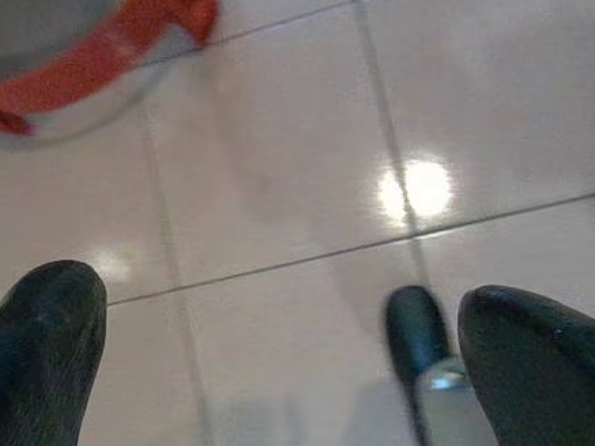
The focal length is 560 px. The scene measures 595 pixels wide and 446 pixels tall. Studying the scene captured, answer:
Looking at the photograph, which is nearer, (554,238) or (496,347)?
(496,347)

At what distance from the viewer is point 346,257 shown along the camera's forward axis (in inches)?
25.51

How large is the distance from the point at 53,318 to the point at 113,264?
2.122 feet

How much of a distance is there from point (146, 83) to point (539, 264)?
0.508 metres

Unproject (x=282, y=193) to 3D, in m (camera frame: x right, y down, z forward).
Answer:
(-0.019, -0.034, 0.662)

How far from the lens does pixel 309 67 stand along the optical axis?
66.9cm

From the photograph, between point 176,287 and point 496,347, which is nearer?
point 496,347

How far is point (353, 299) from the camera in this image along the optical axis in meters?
0.644

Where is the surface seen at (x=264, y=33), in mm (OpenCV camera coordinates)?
(-41, -227, 680)

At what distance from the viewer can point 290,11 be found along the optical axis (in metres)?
0.677

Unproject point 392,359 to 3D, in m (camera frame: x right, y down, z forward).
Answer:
(0.107, 0.156, 0.633)

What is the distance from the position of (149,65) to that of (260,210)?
0.235 meters

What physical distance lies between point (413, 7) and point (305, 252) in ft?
0.994

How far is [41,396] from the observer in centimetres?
6.7

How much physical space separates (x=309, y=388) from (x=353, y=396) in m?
0.051

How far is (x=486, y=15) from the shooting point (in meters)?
0.646

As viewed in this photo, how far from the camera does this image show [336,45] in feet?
2.186

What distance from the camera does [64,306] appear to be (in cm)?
7.9

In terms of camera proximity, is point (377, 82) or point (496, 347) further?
point (377, 82)

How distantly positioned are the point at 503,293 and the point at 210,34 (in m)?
0.657

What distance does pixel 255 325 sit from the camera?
0.658m
